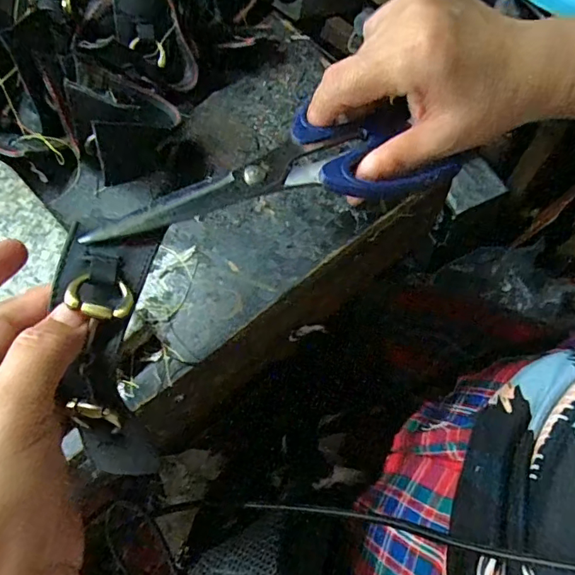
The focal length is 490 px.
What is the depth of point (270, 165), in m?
0.235
